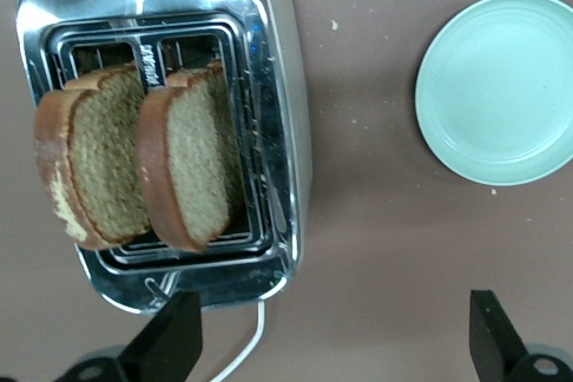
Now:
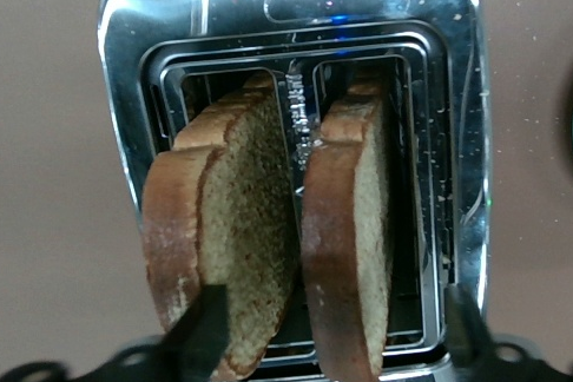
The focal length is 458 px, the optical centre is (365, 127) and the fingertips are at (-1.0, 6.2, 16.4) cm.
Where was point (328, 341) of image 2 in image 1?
[153, 206]
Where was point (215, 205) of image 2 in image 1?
[86, 124]
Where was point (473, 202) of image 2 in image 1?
[272, 133]
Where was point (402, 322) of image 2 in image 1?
[237, 226]
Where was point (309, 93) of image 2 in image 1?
[156, 58]
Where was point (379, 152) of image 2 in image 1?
[216, 103]
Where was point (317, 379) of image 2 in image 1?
[178, 266]
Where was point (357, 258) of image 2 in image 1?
[170, 153]
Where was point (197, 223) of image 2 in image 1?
[69, 129]
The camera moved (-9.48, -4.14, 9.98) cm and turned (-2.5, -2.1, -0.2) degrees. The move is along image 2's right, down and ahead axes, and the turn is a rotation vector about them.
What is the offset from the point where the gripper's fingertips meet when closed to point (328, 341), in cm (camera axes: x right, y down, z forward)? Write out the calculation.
Same point in image 1: (153, 206)
Lens distortion: small
With the camera's turn undone = (153, 206) rotated by (2.5, 2.1, 0.2) degrees = (174, 184)
Parallax in y = 184 - 341 = -157 px
Pixels from centre = 184 - 127 = 57 px
Depth = (focal length * move down - pixels from centre * move ahead) / parallax = (458 * (-4.14) - 57 * 9.98) / (-157) = (-1896.12 - 568.86) / (-157) = -2464.98 / (-157) = 15.7 cm
Right of the camera = (x - centre x) * depth / focal length = (328 - 365) * 15.7 / 458 = -1.3 cm
Down from the camera = (y - centre y) * depth / focal length = (341 - 127) * 15.7 / 458 = 7.3 cm
From the fingertips = (right, down, depth) - fingertips = (-1.3, 7.3, 15.7) - (-1.0, 6.2, 16.4) = (-0.3, 1.1, -0.7) cm
Between the fingers? maybe
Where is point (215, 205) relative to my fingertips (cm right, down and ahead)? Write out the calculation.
Same point in image 1: (86, 124)
Lens distortion: small
With the camera's turn undone = (86, 124) rotated by (2.5, 2.1, 0.2) degrees = (108, 103)
Parallax in x = 108 - 215 = -107 px
Pixels from centre = 108 - 365 = -257 px
Depth = (focal length * move right - pixels from centre * move ahead) / parallax = (458 * (-9.48) - (-257) * 9.98) / (-107) = (-4341.84 - (-2564.86)) / (-107) = -1776.98 / (-107) = 16.6 cm
Right of the camera = (x - centre x) * depth / focal length = (215 - 365) * 16.6 / 458 = -5.4 cm
Down from the camera = (y - centre y) * depth / focal length = (205 - 127) * 16.6 / 458 = 2.8 cm
From the fingertips = (right, down, depth) - fingertips = (-5.4, 2.8, 16.6) - (-1.0, 6.2, 16.4) = (-4.4, -3.4, 0.2) cm
Between the fingers? no
